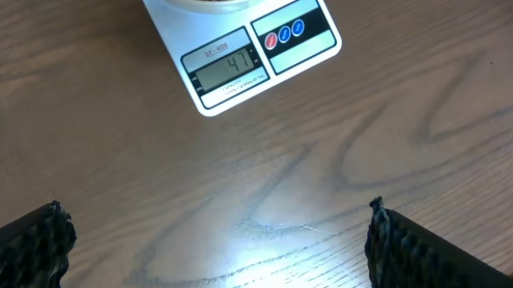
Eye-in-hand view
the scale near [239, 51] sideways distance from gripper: 0.015 meters to the right
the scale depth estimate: 0.313 meters
